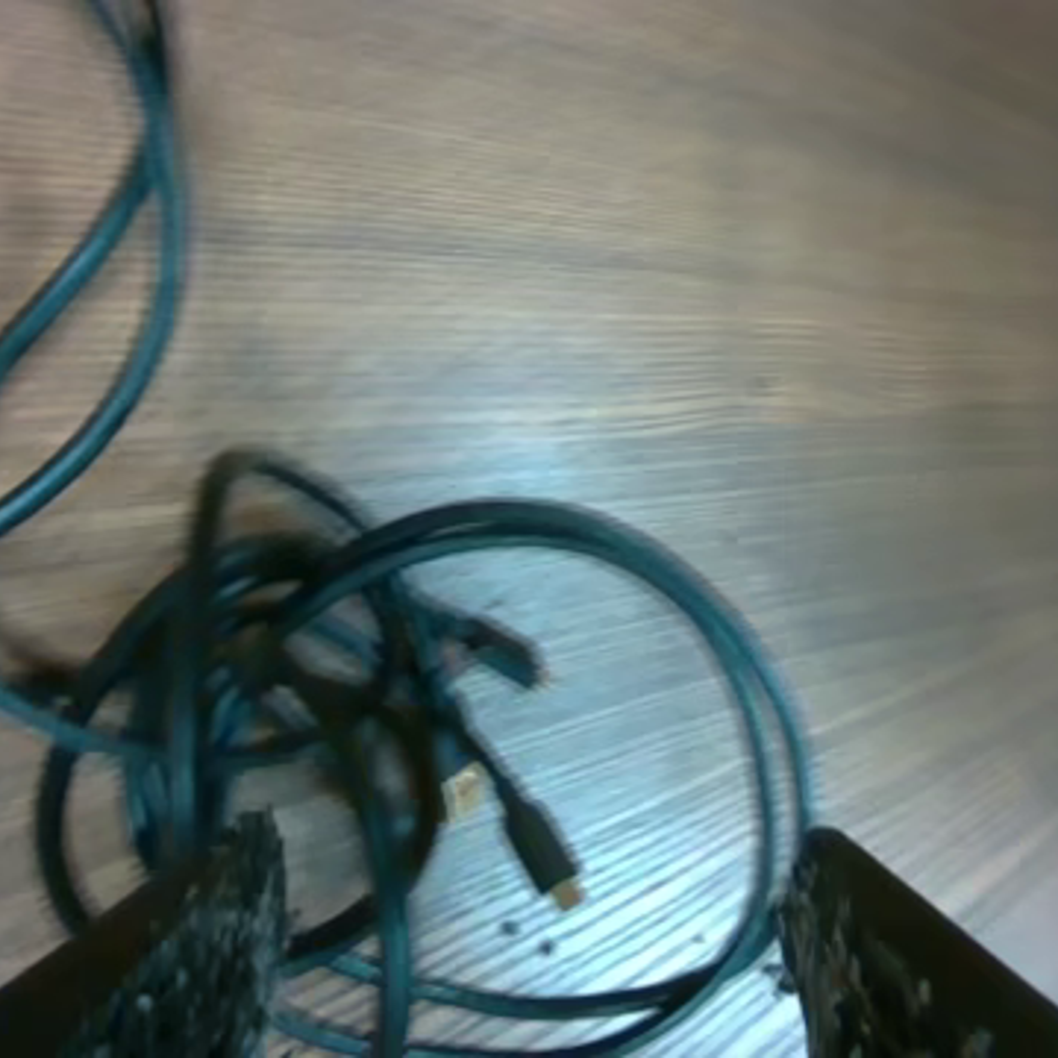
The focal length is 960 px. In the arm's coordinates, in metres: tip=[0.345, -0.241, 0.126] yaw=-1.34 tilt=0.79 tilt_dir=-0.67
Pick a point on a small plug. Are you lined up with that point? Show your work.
Small plug: pixel (533, 836)
Spot straight below the gripper: (166, 696)
Error right in the image ≈ 0.104 m
Error up in the image ≈ -0.050 m
Image right, in the arm's axes = (cos(yaw), sin(yaw)) = (cos(-1.34), sin(-1.34)) = (0.229, -0.973)
Image up, in the arm's axes = (-sin(yaw), cos(yaw)) = (0.973, 0.229)
Move = error right × image right + error up × image up = 0.104 × (0.229, -0.973) + (-0.050) × (0.973, 0.229) = (-0.025, -0.113) m
Goal = tip + move = (0.345, -0.241) + (-0.025, -0.113) = (0.320, -0.354) m
Distance to move = √((-0.025)² + (-0.113)²) = 0.116 m
Lined up (within 0.02 m)? 0.116 ≥ 0.02, so no
